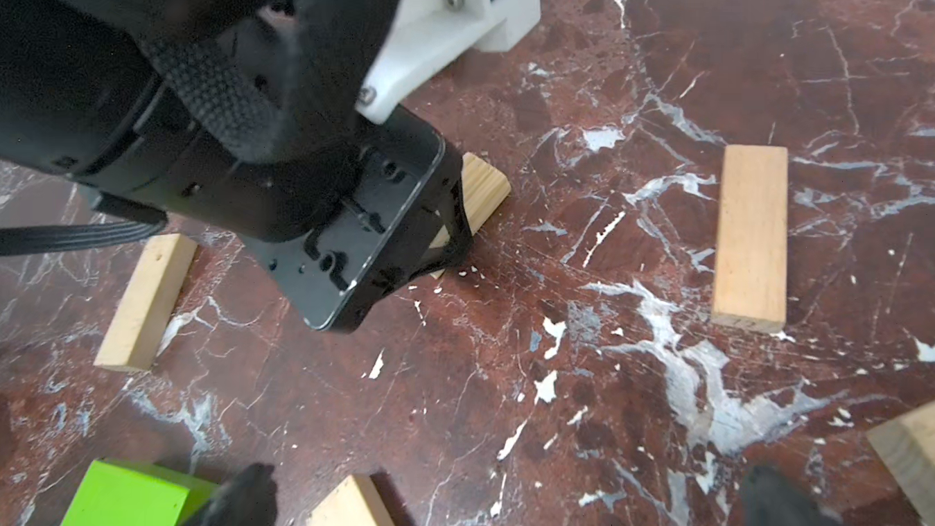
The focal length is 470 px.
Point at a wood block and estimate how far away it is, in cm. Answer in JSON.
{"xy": [749, 248], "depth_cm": 19.0}
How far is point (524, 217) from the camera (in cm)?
24.3
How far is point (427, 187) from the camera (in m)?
0.139
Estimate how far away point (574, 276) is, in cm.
22.0
